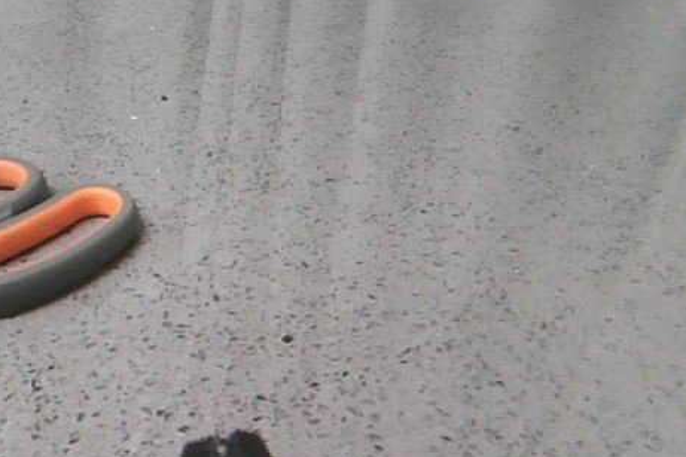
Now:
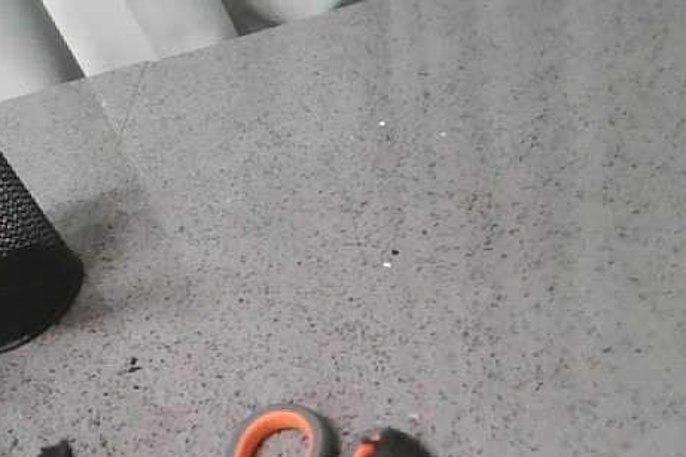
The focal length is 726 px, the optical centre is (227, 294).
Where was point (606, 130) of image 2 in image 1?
[371, 63]
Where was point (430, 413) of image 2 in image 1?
[156, 196]
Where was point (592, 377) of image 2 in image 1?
[312, 193]
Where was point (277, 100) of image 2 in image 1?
out of view
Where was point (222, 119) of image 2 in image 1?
out of view
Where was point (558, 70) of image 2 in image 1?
[344, 27]
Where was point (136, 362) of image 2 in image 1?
out of view
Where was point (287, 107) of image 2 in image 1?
[99, 2]
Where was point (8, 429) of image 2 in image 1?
out of view
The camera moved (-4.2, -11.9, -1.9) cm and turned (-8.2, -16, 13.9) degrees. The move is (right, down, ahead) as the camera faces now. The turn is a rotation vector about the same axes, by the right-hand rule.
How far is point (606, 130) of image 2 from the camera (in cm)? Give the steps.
In image 1: (371, 63)
Lens distortion: small
Without the rotation = (371, 63) rotated by (8.2, 16, -13.9) degrees = (529, -146)
Disparity in y = -146 - 130 = -276 px
Pixels from centre = -146 - 294 = -440 px
Depth = (focal length * move down - pixels from centre * move ahead) / disparity = (726 * (-11.9) - (-440) * (-1.9)) / (-276) = (-8639.4 - 836) / (-276) = -9475.4 / (-276) = 34.3 cm
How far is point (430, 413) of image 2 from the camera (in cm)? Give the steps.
In image 1: (156, 196)
Lens distortion: small
Without the rotation = (156, 196) rotated by (8.2, 16, -13.9) degrees = (324, 82)
Disparity in y = 82 - 413 = -331 px
Pixels from centre = 82 - 294 = -212 px
Depth = (focal length * move down - pixels from centre * move ahead) / disparity = (726 * (-11.9) - (-212) * (-1.9)) / (-331) = (-8639.4 - 402.8) / (-331) = -9042.2 / (-331) = 27.3 cm
